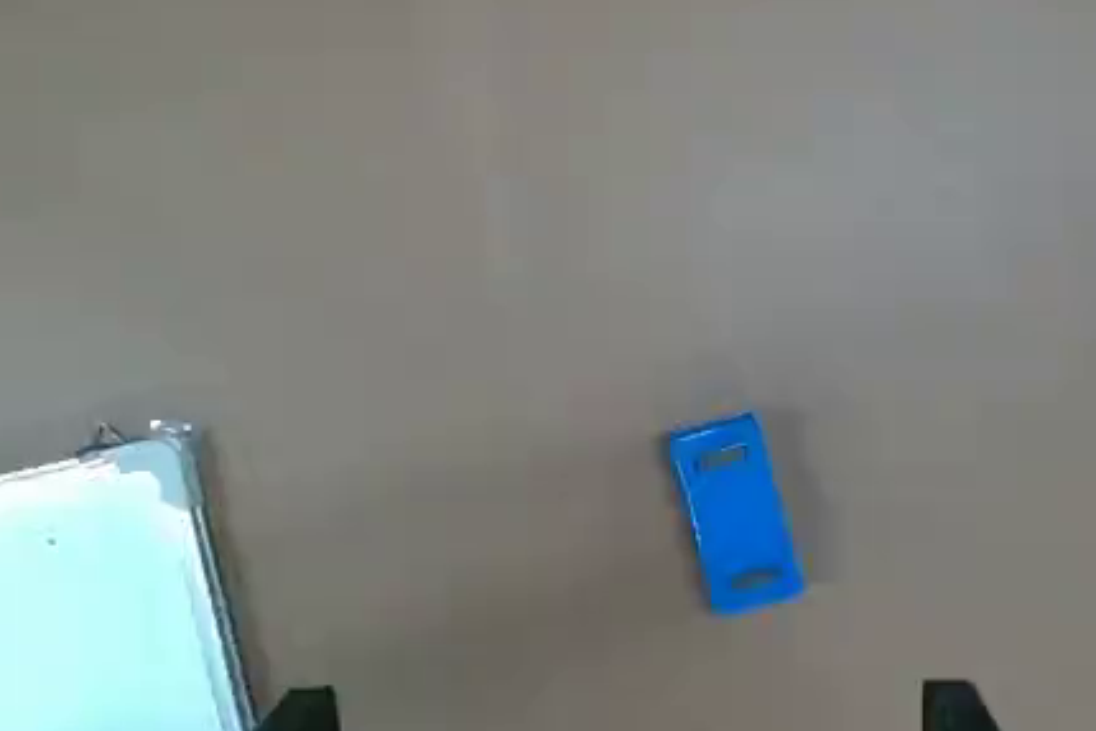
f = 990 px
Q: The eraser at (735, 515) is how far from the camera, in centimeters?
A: The depth of the eraser at (735, 515) is 55.7 centimeters.
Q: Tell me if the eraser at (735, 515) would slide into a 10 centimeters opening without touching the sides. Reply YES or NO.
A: YES
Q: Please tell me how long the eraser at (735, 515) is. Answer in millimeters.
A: End to end, the eraser at (735, 515) spans about 110 millimeters.
